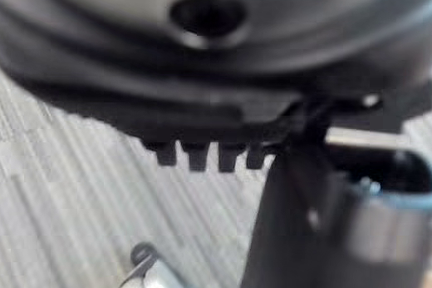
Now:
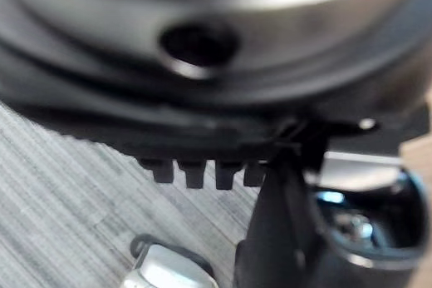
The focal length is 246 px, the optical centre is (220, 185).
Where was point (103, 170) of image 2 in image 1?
[169, 242]
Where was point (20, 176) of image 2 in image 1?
[93, 232]
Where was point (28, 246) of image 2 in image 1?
out of view
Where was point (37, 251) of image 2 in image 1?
out of view
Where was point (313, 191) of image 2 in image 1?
moved
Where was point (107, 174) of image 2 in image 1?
[172, 248]
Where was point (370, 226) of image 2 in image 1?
moved
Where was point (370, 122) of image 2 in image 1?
moved
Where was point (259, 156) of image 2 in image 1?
on the gripper
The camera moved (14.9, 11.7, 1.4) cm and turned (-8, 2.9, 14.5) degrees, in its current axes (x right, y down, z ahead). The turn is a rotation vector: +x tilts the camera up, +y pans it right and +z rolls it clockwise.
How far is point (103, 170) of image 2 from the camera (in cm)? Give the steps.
In image 1: (169, 242)
Lens distortion: small
Without the rotation = (169, 242) rotated by (8, -2.9, -14.5) degrees = (169, 220)
Shift in x = 169 - 103 = 66 px
Pixels from centre = 169 - 220 = -51 px
Depth = (focal length * move right - pixels from centre * move ahead) / shift = (246 * 14.9 - (-51) * 1.4) / 66 = (3665.4 - (-71.4)) / 66 = 3736.8 / 66 = 56.6 cm
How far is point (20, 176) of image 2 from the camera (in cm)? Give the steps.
In image 1: (93, 232)
Lens distortion: small
Without the rotation = (93, 232) rotated by (8, -2.9, -14.5) degrees = (92, 230)
Shift in x = 92 - 20 = 72 px
Pixels from centre = 92 - 220 = -128 px
Depth = (focal length * move right - pixels from centre * move ahead) / shift = (246 * 14.9 - (-128) * 1.4) / 72 = (3665.4 - (-179.2)) / 72 = 3844.6 / 72 = 53.4 cm
